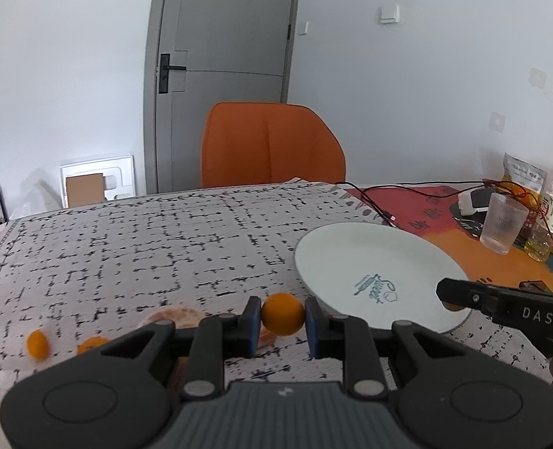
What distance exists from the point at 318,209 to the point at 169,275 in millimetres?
289

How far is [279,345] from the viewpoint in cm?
23.7

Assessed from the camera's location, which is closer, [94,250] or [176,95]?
[94,250]

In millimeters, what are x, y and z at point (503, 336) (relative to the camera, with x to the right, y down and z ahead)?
(262, 128, 238)

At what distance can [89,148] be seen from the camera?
1372 mm

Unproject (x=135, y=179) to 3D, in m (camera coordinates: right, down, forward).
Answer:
(-0.849, -0.278, 1.579)

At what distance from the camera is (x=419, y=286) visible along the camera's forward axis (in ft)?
1.037

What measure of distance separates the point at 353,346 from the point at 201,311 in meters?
0.216

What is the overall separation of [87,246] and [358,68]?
4.160 ft

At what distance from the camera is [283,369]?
0.213 meters

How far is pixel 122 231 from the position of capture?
379 millimetres

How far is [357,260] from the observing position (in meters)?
0.351

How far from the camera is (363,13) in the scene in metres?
1.023

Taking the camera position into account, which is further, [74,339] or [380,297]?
[380,297]

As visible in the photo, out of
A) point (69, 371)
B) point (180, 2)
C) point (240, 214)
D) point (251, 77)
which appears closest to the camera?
point (69, 371)

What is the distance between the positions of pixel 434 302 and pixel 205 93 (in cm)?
163.4

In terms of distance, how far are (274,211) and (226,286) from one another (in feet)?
0.657

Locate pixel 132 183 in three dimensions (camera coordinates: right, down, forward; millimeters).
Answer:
(-854, -247, 1559)

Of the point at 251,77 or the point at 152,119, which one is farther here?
the point at 251,77

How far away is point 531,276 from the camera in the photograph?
0.367m

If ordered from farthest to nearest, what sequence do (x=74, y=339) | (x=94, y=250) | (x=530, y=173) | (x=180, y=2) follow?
(x=180, y=2) → (x=530, y=173) → (x=94, y=250) → (x=74, y=339)

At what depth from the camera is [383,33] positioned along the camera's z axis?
3.139 ft

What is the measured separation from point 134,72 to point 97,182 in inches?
25.78
